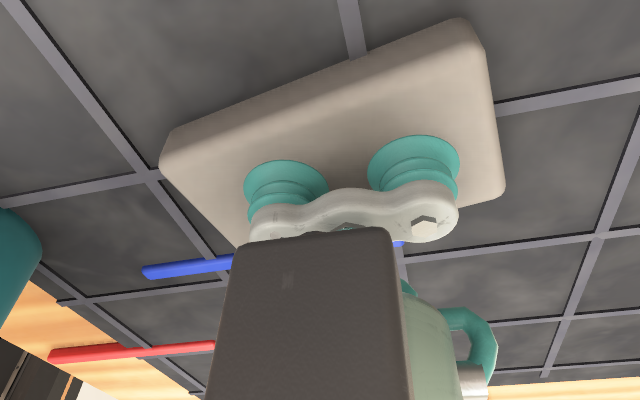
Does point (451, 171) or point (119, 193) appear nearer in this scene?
point (451, 171)

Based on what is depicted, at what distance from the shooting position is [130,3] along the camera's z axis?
0.416 feet

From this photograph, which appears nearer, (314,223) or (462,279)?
(314,223)

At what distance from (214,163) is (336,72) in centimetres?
5.4

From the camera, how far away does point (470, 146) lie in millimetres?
139

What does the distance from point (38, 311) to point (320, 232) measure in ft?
0.984

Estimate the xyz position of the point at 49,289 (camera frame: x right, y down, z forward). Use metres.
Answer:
(-0.169, 0.056, 0.256)

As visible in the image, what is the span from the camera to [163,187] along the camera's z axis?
0.607ft

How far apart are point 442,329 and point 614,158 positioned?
12.8cm

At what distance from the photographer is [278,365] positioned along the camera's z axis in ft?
0.206

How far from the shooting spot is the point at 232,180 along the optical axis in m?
0.153

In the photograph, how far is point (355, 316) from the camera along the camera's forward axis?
0.214ft

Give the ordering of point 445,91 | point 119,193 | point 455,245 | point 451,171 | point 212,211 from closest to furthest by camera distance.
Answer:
point 445,91 → point 451,171 → point 212,211 → point 119,193 → point 455,245

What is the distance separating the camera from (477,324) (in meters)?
0.103

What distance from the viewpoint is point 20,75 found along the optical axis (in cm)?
14.6

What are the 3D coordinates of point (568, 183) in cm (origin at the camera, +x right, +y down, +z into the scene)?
(11.0, -0.7, 18.1)

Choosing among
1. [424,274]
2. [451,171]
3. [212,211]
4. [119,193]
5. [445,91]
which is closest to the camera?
[445,91]

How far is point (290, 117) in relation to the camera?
0.134 meters

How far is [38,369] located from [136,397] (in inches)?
17.96

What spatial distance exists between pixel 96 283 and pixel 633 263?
0.310 metres

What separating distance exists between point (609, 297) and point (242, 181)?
23.9 cm

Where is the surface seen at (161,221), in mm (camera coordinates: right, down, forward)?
(-79, 11, 205)
